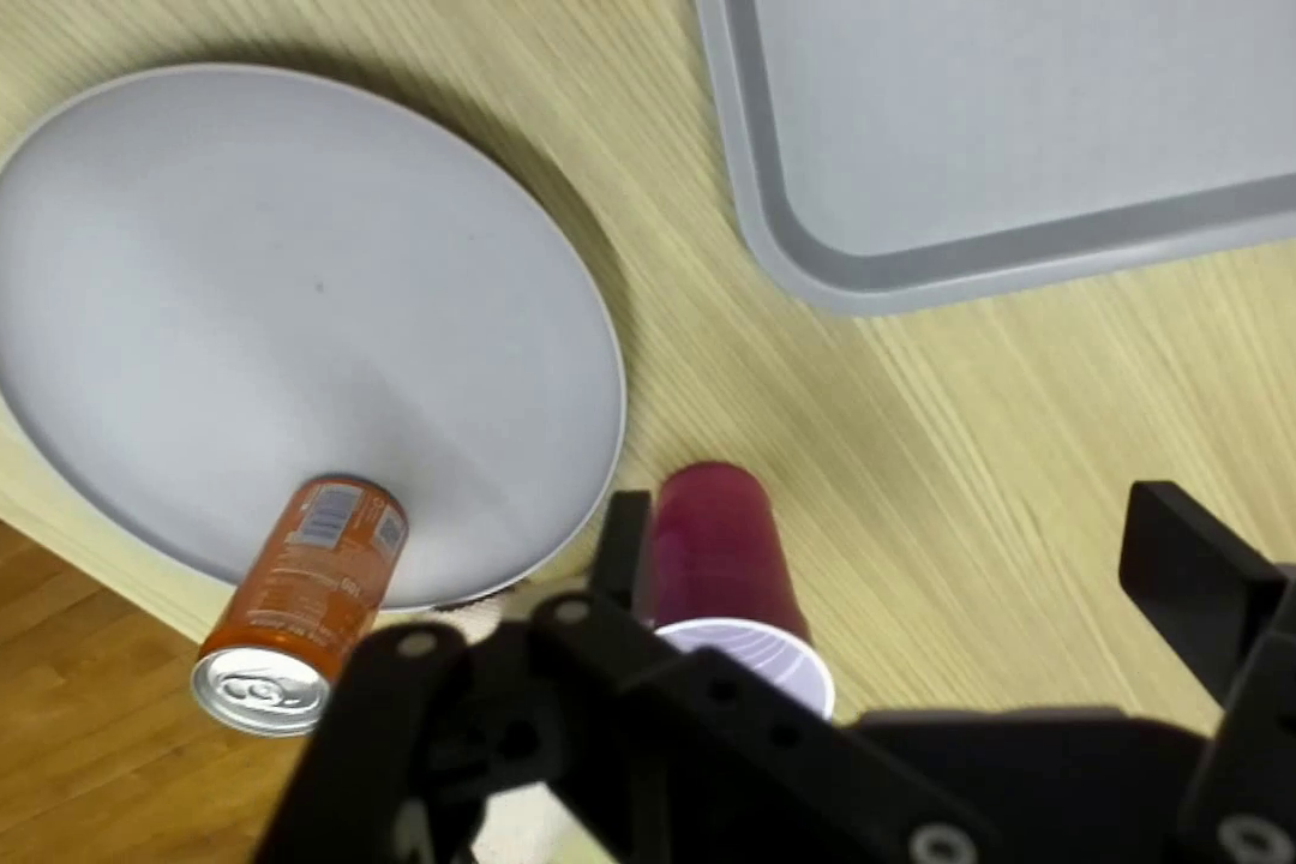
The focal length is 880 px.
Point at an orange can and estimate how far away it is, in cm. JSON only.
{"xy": [298, 616], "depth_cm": 34.5}
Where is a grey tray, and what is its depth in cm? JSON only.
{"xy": [985, 145], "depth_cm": 33.7}
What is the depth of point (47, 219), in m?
0.339
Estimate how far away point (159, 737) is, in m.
1.635
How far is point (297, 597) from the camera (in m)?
0.351
